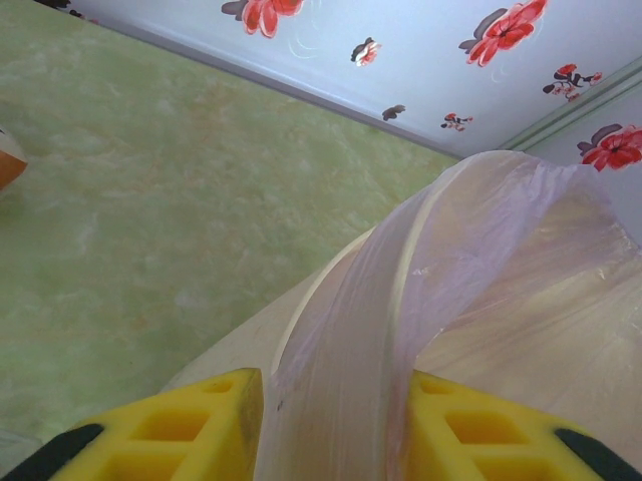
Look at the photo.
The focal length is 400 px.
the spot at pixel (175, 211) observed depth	39.1 centimeters.
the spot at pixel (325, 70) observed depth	56.8 centimeters.
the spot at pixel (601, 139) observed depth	70.9 centimeters.
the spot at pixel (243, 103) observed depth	50.8 centimeters.
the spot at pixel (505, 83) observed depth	65.7 centimeters.
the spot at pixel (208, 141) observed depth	45.1 centimeters.
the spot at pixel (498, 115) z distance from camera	73.2 centimeters.
